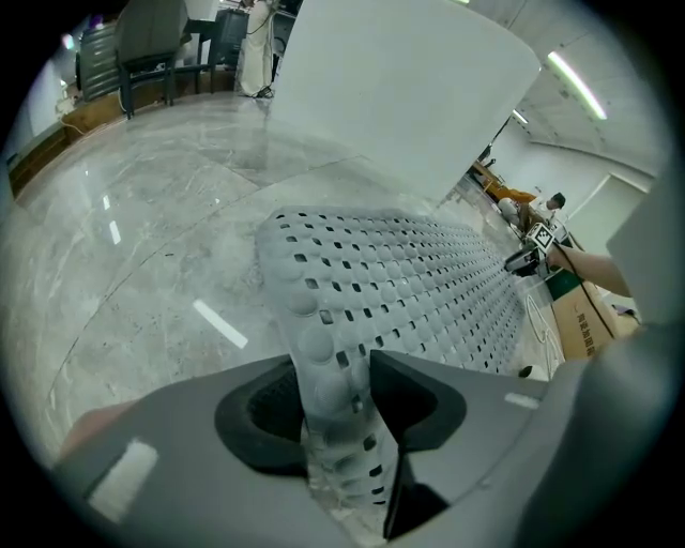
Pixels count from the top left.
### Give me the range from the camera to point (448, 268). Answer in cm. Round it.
20 centimetres.

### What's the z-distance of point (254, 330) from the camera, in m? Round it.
0.12 metres.

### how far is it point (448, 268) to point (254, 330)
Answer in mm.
235 millimetres.

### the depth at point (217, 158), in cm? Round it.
22 centimetres.

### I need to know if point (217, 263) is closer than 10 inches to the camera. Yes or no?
Yes.

